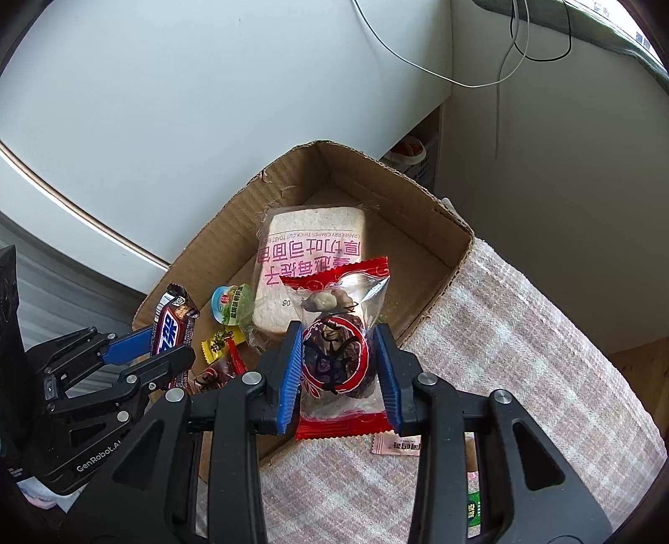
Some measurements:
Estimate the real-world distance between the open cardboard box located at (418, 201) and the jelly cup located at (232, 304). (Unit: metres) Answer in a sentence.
The straight-line distance between the open cardboard box located at (418, 201) and the jelly cup located at (232, 304) is 0.171 m.
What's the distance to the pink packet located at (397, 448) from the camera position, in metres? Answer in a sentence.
Relative to the camera, the pink packet located at (397, 448) sits at a depth of 0.152 m.
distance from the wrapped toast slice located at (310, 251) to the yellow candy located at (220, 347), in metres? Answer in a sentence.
The Euclidean distance from the wrapped toast slice located at (310, 251) to the yellow candy located at (220, 347) measures 0.119 m.
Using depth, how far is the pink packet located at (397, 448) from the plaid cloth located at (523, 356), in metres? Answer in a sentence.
The vector from the pink packet located at (397, 448) to the plaid cloth located at (523, 356) has a length of 0.121 m.
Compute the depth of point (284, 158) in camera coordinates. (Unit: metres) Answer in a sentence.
The distance from the camera to point (284, 158) is 0.211 m.
